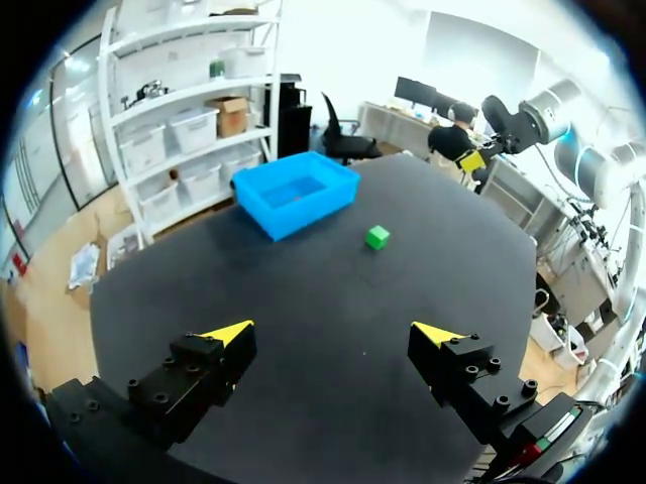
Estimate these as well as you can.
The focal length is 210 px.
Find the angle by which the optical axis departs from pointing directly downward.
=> 45 deg
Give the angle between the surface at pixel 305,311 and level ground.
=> 0 deg
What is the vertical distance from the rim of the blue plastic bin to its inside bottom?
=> 0.068 m
